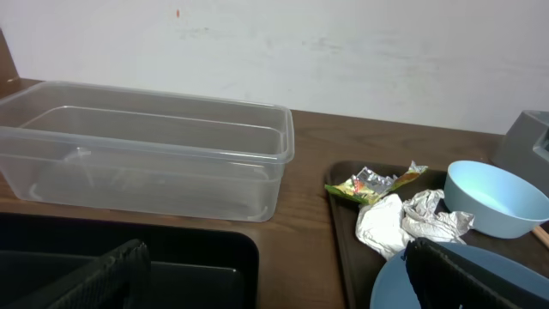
forward TCP travel left to the small light-blue bowl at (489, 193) (centimetres)	26.5
the small light-blue bowl left or right of hand	right
the white tissue at (386, 231) sideways correction (centimetres; count right as positive)	12.2
the white tissue at (386, 231) range from camera (centimetres)	30.5
